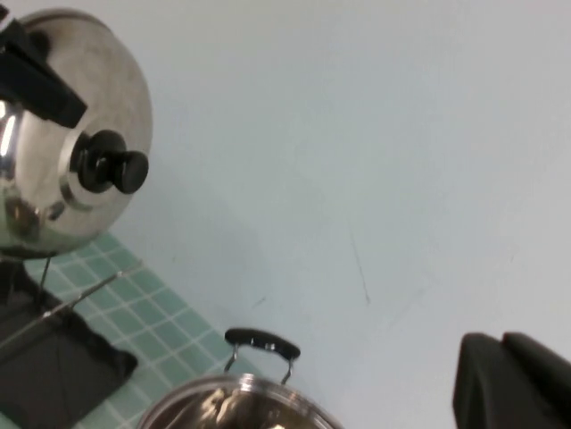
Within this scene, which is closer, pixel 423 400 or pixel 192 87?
pixel 423 400

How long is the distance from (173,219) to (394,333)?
0.340 metres

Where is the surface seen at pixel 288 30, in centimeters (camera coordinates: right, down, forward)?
(0.5, -21.6, 60.3)

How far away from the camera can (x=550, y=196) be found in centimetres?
49.5

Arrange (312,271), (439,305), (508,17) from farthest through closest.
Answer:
1. (312,271)
2. (439,305)
3. (508,17)

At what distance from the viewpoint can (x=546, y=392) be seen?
9.1 centimetres

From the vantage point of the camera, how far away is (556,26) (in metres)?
0.463

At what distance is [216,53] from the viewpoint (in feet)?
2.167

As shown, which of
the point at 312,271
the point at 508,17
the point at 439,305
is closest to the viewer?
the point at 508,17

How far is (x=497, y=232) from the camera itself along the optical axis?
0.528 meters

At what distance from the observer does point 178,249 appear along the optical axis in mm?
762

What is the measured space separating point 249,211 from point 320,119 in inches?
6.05

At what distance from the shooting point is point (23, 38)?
0.328 meters

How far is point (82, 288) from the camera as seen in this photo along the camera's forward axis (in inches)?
27.77

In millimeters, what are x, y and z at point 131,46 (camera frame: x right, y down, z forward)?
(-204, -241, 730)

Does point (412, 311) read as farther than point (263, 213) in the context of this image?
No

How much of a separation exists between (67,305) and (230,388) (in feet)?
0.862

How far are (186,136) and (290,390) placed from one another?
1.173 ft

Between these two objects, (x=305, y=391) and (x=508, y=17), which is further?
(x=305, y=391)

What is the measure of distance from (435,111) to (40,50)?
356mm

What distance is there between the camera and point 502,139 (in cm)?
50.7

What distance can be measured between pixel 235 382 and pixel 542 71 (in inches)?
15.54

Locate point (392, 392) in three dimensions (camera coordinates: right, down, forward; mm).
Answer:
(125, 192, 630)
